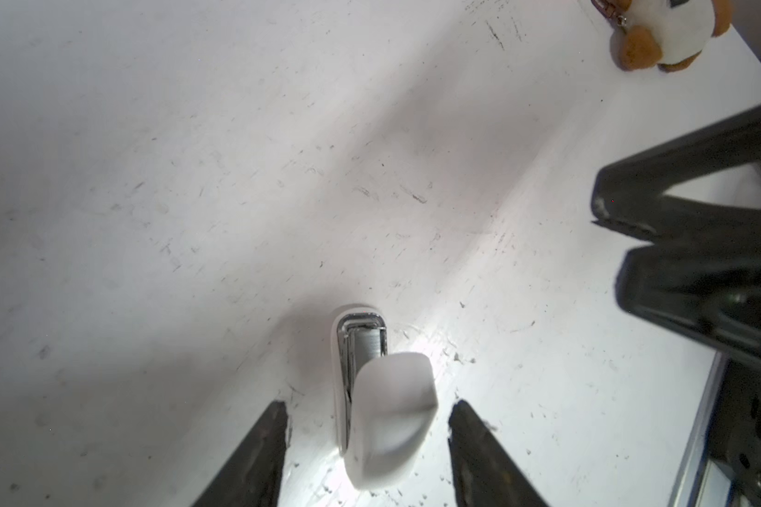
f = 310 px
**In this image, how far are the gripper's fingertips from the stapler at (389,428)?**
0.4 in

